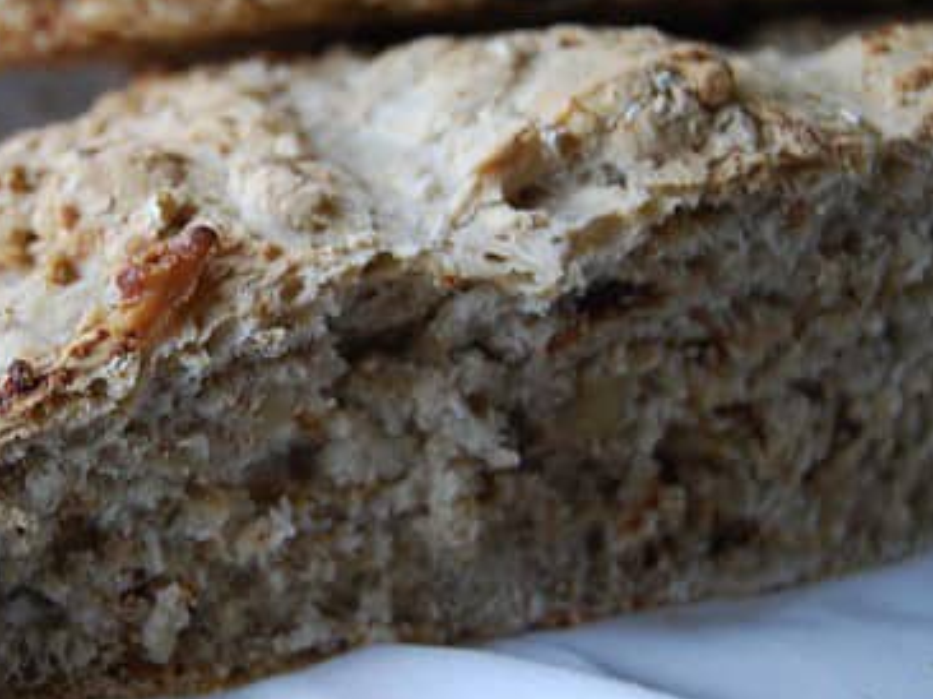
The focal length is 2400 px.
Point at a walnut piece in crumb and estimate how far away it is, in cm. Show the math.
Location: (164, 281)
Endpoints: (123, 332), (210, 228)
Span in pixels = √((210 - 123)² + (332 - 228)²) = 136 px
Physical span ≈ 1.7 cm
Depth = focal length · physical span / span in pixels = 2400 · 1.7 / 136 = 30.0 cm
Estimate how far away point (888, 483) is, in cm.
34.3
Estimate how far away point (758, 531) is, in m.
0.338
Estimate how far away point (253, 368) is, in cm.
30.2
